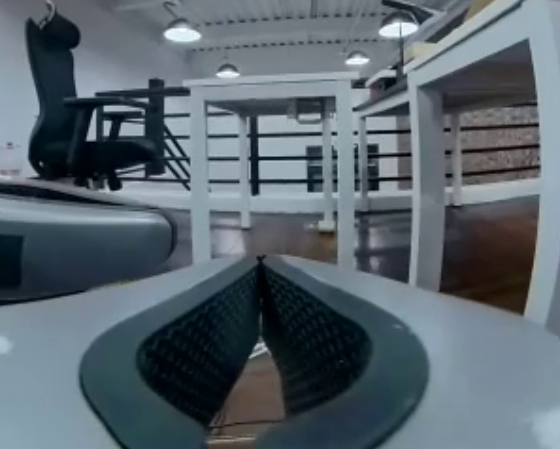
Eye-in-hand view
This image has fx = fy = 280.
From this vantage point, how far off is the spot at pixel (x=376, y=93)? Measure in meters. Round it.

~1.4 metres

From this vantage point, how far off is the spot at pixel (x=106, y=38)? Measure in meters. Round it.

~3.2 metres

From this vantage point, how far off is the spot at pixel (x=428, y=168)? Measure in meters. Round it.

~0.8 metres

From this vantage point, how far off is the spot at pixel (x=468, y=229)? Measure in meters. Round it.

~1.5 metres

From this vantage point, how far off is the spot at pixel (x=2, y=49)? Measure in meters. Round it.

~1.8 metres

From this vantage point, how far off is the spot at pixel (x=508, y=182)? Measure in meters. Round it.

~2.1 metres

